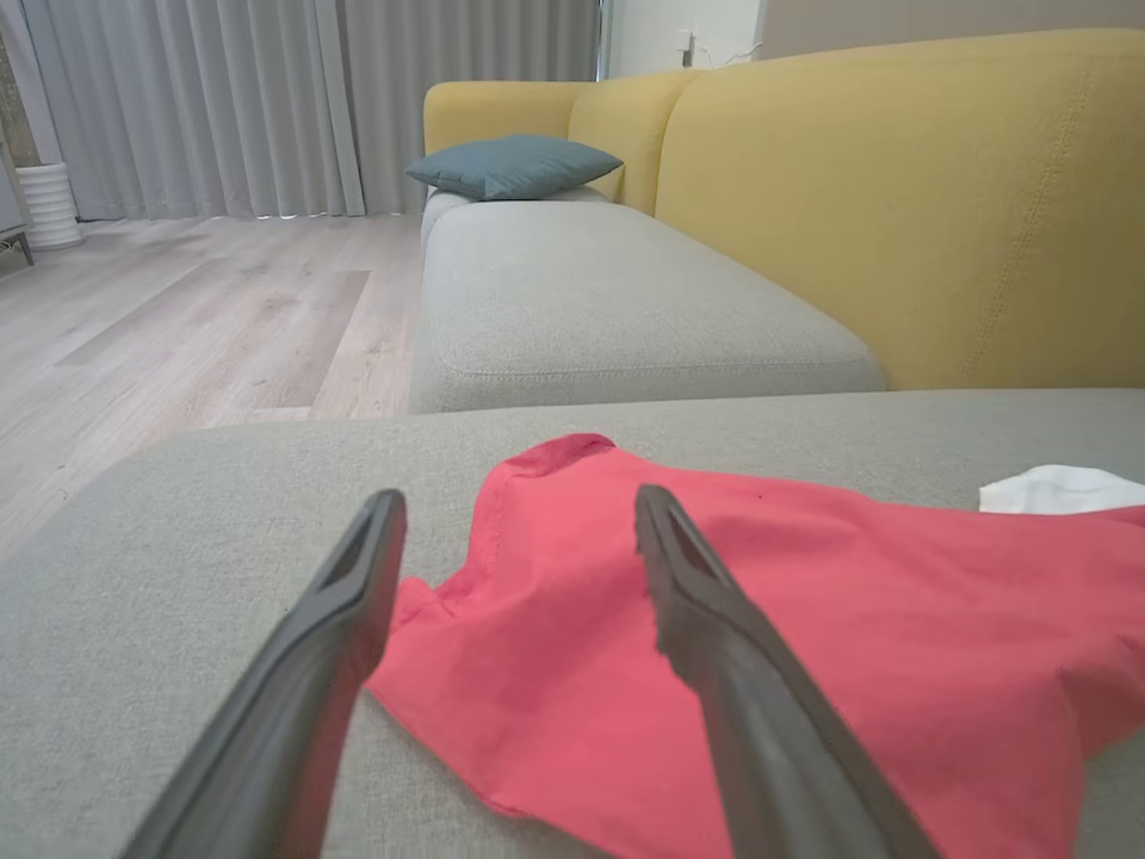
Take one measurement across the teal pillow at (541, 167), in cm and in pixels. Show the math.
True span ≈ 63.8 cm
Edge pixels: (409, 167), (617, 167)
Span in the image = 617 − 409 = 208 px
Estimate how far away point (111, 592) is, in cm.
29.3
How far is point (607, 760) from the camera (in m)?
0.189
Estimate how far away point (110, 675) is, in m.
0.248
